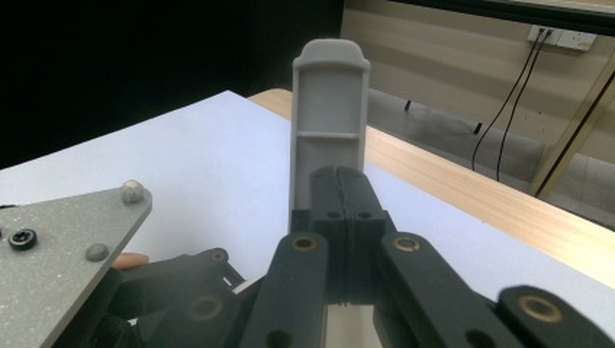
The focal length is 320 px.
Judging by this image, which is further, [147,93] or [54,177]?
[147,93]

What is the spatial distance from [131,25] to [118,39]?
3.9 centimetres

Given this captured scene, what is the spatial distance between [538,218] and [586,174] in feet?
5.125

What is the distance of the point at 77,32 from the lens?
0.565 m

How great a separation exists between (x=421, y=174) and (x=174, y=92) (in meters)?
0.631

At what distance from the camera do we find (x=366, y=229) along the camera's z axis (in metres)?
0.081

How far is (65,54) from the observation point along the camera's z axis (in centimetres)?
56.4

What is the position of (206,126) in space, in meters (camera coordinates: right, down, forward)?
(-0.131, -0.061, 0.411)

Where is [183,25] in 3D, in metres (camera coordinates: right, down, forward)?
(-0.279, -0.335, 0.708)

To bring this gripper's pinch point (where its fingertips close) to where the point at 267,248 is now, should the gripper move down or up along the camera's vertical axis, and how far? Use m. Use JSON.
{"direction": "down", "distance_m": 0.055}

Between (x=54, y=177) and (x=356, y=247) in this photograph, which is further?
(x=54, y=177)

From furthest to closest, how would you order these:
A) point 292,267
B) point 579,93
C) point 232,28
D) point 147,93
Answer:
point 579,93 → point 232,28 → point 147,93 → point 292,267

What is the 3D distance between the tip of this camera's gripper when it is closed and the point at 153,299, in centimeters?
7.7

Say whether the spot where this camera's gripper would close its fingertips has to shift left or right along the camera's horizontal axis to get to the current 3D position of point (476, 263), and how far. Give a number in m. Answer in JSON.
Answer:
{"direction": "right", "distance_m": 0.126}

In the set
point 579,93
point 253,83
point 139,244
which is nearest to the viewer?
point 139,244

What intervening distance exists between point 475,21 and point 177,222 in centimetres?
125.8

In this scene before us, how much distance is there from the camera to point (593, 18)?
0.671 metres

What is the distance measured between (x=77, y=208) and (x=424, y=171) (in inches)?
14.19

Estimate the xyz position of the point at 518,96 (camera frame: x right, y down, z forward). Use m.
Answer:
(0.775, -0.283, 1.147)

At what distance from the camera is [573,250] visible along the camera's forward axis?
11.33 inches

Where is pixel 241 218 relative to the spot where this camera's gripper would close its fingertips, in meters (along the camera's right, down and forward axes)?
(-0.068, 0.034, 0.172)

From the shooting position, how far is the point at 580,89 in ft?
3.407

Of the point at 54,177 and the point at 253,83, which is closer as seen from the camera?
the point at 54,177

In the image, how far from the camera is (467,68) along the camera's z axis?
1.218m

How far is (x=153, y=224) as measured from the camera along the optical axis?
27.8 cm

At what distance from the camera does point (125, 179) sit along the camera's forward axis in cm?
32.6

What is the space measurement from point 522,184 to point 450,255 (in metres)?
1.383
